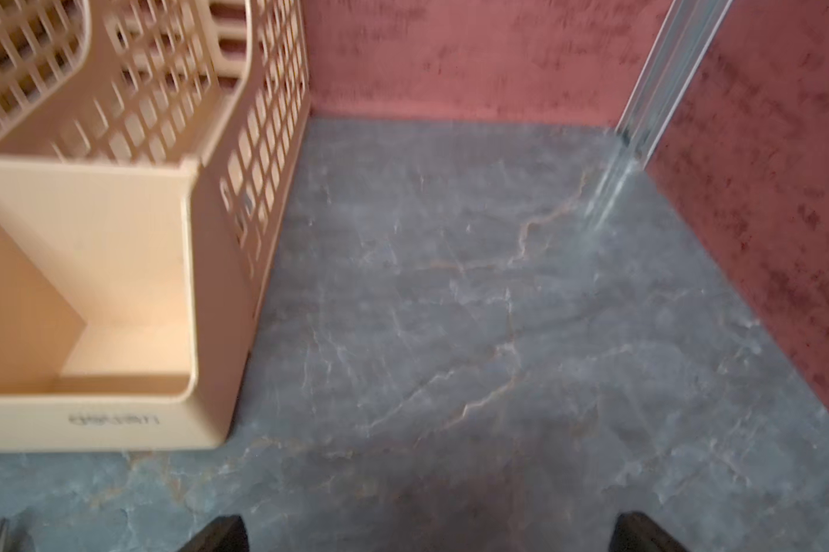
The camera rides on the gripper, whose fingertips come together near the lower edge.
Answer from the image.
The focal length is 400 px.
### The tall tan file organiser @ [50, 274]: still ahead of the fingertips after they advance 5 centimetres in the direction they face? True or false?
True

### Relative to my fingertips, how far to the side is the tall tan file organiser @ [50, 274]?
6.3 inches to the left

